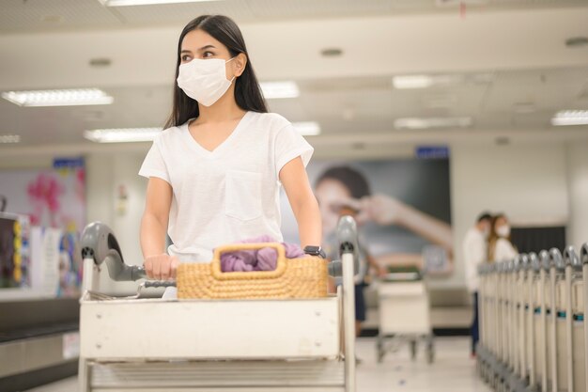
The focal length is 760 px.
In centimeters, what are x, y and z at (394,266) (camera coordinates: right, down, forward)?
(124, 88, 941)

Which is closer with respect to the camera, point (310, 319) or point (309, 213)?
point (310, 319)

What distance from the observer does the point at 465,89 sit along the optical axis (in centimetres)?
1055

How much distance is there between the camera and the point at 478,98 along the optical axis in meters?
11.2

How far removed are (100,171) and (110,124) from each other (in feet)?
8.95

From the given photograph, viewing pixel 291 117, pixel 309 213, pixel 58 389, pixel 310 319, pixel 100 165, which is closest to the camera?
pixel 310 319

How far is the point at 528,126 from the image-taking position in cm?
1355

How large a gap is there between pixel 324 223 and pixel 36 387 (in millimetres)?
8360

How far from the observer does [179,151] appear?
74.6 inches

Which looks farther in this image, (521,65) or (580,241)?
(580,241)

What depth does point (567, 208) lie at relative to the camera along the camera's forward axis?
14359mm

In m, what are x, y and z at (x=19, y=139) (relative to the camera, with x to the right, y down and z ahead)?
(-5.03, -1.03, 13.87)

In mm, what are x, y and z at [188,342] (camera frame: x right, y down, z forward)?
(-198, 275, 1421)

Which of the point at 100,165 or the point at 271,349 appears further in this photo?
the point at 100,165

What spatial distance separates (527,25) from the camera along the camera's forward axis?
8102 mm

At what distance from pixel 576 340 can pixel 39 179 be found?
13369 mm

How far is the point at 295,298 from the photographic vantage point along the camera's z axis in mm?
1408

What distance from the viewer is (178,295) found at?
1467 millimetres

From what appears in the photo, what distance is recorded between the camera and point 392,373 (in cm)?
781

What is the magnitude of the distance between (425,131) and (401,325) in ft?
18.3

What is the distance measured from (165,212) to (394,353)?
8598 millimetres

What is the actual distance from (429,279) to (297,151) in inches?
508

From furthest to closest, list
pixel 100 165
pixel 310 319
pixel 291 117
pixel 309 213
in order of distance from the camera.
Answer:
1. pixel 100 165
2. pixel 291 117
3. pixel 309 213
4. pixel 310 319
